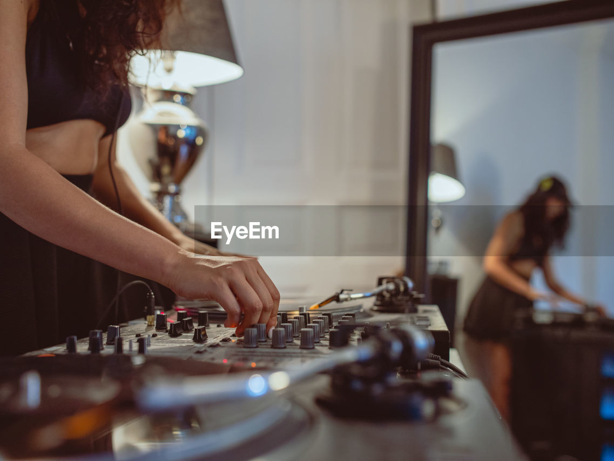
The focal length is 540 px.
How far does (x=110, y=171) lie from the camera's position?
1140 millimetres

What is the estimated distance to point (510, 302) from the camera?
2.61 meters

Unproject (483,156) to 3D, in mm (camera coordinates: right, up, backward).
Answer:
(868, 364, -2692)

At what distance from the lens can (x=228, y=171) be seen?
2.87 m

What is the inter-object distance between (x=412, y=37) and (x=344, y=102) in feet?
1.51

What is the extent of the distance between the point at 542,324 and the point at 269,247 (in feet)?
3.90

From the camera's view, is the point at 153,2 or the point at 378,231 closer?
the point at 153,2

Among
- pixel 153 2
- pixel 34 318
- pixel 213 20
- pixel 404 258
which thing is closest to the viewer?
pixel 34 318

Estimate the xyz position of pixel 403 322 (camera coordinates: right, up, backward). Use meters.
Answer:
(0.13, -0.13, -0.76)

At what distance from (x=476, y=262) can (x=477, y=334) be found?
1.13ft

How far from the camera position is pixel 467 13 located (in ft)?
9.20

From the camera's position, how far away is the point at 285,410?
0.33 m

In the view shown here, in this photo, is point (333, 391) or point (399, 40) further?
point (399, 40)

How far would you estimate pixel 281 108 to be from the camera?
284 centimetres

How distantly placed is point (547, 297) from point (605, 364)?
0.69m

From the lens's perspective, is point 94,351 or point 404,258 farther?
point 404,258

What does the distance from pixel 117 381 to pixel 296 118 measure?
8.52 feet

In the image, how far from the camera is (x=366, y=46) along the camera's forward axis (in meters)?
2.85

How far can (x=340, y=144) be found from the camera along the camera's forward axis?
284 centimetres

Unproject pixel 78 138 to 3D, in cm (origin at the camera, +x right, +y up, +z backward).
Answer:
(-43, 18, -103)

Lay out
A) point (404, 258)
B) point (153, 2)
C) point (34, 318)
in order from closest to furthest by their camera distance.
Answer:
1. point (34, 318)
2. point (153, 2)
3. point (404, 258)

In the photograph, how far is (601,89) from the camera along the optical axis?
277 cm

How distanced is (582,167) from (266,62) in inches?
66.8
